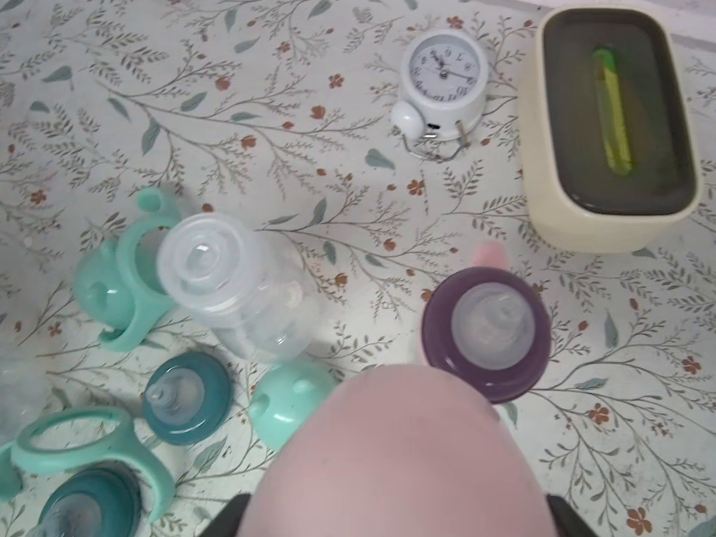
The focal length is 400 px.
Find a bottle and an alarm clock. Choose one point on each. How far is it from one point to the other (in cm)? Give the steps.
Bottle: at (224, 272), depth ≈ 21.5 cm
Alarm clock: at (436, 112), depth ≈ 36.8 cm
Offset across the image ≈ 19.2 cm
Depth offset = 36.8 - 21.5 = 15.3 cm
Distance = sqrt(offset across the image^2 + depth offset^2) = sqrt(19.2^2 + 15.3^2) = 24.6 cm
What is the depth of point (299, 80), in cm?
42.6
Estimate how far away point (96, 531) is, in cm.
28.6
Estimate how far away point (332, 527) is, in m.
0.068
